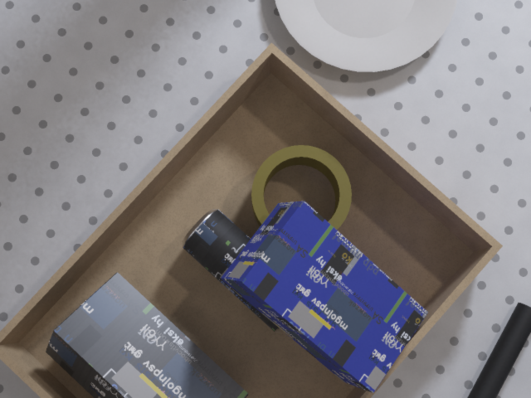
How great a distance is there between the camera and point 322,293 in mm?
769

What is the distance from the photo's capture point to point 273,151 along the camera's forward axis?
0.900 meters

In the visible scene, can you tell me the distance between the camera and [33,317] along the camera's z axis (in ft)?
2.754

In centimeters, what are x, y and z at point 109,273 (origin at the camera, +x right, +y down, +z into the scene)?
(-16.1, 7.7, 88.2)

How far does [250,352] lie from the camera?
87.3 centimetres

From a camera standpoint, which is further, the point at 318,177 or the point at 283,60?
the point at 318,177

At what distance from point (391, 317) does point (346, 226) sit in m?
0.131

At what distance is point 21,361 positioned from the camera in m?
0.819

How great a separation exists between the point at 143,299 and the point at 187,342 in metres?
0.060

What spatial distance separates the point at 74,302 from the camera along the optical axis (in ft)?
2.881

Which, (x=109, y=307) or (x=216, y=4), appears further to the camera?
(x=216, y=4)

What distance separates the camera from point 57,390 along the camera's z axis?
2.732ft

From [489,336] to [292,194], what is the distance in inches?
9.88

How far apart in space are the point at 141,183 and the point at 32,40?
226mm

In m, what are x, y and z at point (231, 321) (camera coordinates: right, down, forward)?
(-0.035, 0.126, 0.877)

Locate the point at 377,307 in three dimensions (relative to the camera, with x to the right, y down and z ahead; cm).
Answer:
(10.3, 10.0, 78.8)

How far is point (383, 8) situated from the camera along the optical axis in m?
0.921

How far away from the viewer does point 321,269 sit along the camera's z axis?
30.28 inches

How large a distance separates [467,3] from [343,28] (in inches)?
5.47
